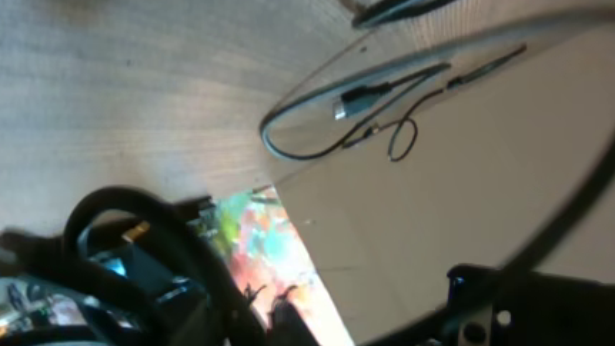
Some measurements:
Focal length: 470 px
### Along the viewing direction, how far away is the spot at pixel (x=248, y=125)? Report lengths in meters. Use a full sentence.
The spot at pixel (x=248, y=125) appears at a camera distance of 0.322 meters.

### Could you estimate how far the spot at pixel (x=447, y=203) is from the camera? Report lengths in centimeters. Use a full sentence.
The spot at pixel (x=447, y=203) appears at a camera distance of 95.3 centimeters.

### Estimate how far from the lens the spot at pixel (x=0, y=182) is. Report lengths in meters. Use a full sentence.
The distance from the camera to the spot at pixel (x=0, y=182) is 0.192 meters.

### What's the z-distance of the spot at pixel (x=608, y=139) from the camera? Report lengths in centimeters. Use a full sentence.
In this image, the depth of the spot at pixel (x=608, y=139) is roughly 85.7 centimeters.

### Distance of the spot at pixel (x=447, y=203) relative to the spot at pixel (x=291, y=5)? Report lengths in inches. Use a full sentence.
As the crow flies, the spot at pixel (x=291, y=5) to the spot at pixel (x=447, y=203) is 33.4 inches.

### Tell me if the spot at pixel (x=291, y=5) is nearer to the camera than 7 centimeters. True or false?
false

